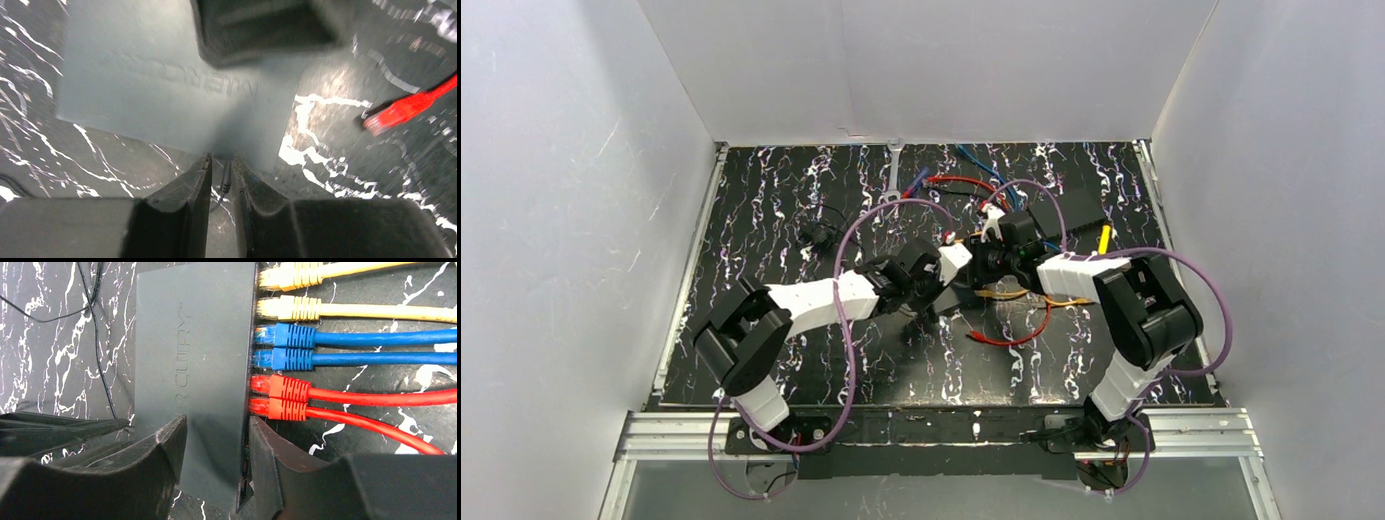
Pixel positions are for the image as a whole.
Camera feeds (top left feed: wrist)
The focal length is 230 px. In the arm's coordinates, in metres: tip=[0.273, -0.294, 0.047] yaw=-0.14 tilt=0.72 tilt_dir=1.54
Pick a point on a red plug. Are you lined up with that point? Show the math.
Red plug: pixel (401, 110)
Where the gripper would land if lowered straight down: (221, 156)
Offset right in the picture ≈ 0.120 m
Offset up in the picture ≈ 0.031 m
Picture right, in the arm's axes = (cos(yaw), sin(yaw)) = (cos(-0.14), sin(-0.14)) = (0.990, -0.140)
Picture up, in the arm's axes = (-sin(yaw), cos(yaw)) = (0.140, 0.990)
Move = offset right × picture right + offset up × picture up = 0.120 × (0.990, -0.140) + 0.031 × (0.140, 0.990) = (0.123, 0.014) m
Target = tip + move = (0.273, -0.294) + (0.123, 0.014) = (0.396, -0.280) m
Distance to move = √(0.123² + 0.014²) = 0.124 m
Lined up (within 0.02 m)? 0.124 ≥ 0.02, so no
